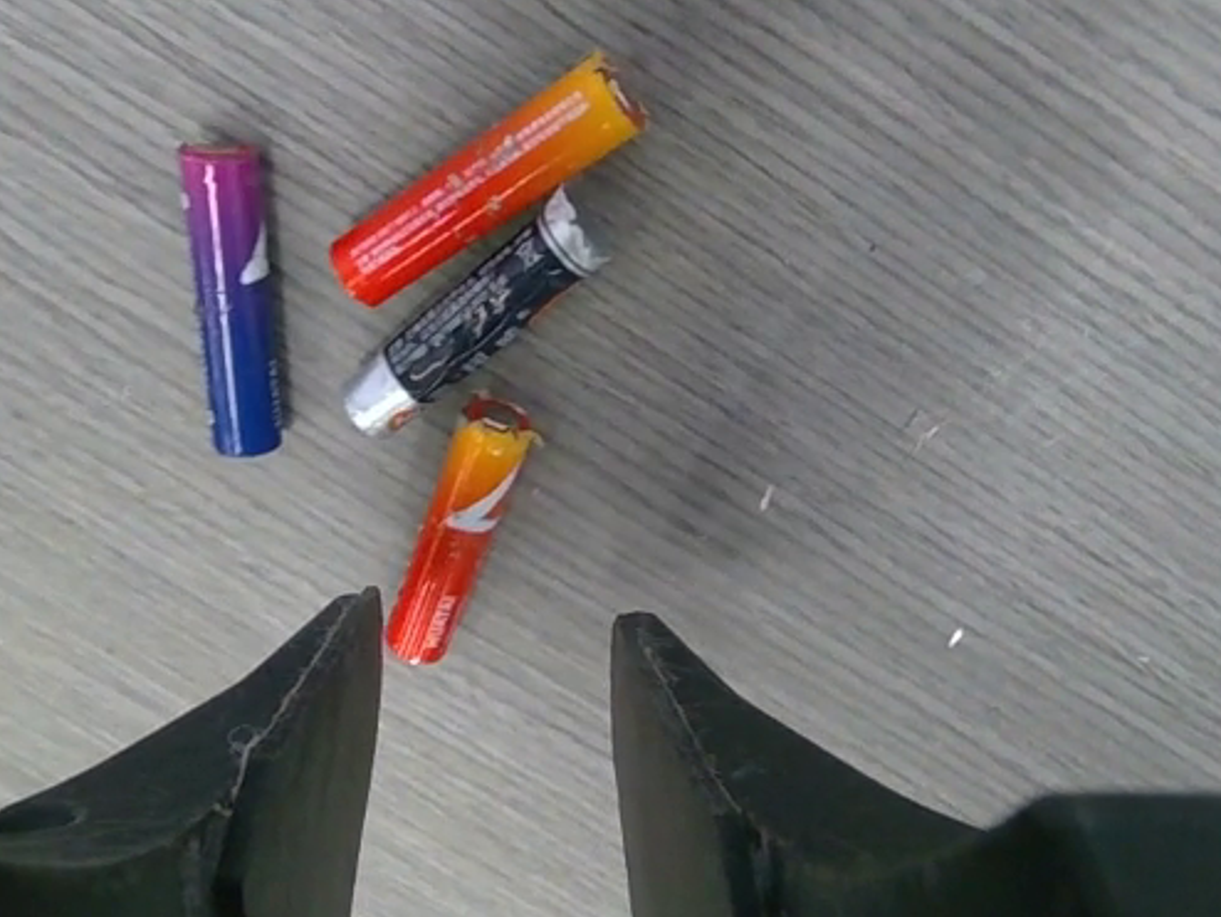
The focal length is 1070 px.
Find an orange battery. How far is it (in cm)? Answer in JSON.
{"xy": [582, 117], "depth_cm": 12.3}
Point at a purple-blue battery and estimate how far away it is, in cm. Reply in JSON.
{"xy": [218, 166], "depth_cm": 13.6}
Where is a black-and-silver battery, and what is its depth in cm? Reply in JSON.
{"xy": [458, 332], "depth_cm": 13.9}
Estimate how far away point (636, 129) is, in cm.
12.5
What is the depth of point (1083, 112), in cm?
12.0
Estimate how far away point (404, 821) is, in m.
0.196
